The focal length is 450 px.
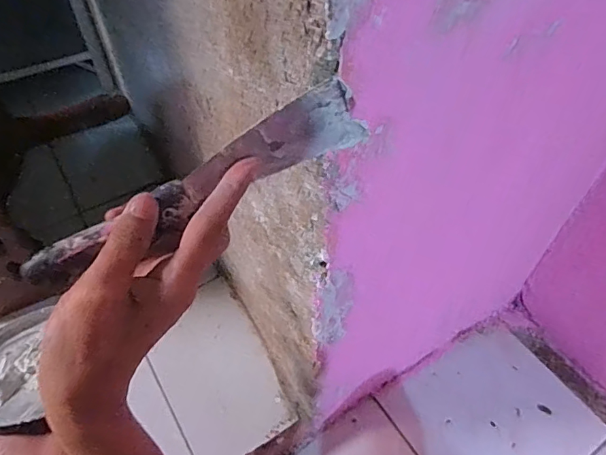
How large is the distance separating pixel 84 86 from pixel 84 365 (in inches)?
42.48

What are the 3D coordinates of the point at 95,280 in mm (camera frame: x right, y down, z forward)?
(-99, 25, 214)

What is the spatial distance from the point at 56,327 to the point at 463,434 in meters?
0.738

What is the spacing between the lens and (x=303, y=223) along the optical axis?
1.187 ft

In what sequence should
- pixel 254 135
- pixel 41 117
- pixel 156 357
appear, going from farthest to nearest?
pixel 41 117 > pixel 156 357 > pixel 254 135

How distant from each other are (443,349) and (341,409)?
22.6 cm

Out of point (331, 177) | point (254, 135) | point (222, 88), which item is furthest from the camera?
point (222, 88)

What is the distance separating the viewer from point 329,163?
295 millimetres

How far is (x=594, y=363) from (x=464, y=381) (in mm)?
241

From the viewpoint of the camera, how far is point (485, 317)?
88.2 centimetres

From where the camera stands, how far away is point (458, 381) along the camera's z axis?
0.816 m

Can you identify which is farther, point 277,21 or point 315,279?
point 315,279

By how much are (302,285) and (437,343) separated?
0.486 meters

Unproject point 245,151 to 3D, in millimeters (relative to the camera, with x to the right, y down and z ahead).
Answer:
(-33, -44, 257)

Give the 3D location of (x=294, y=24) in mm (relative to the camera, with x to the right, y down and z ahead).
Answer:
(-5, -112, 248)

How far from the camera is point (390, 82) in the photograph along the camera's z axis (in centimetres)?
27.5

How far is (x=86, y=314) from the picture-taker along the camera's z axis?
0.209m

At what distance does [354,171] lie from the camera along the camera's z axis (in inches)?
12.42

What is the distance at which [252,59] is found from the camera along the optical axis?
0.312 meters

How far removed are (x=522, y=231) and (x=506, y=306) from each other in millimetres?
249

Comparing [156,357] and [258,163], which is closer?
[258,163]

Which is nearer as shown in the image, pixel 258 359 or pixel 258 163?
pixel 258 163

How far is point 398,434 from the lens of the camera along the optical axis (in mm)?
759
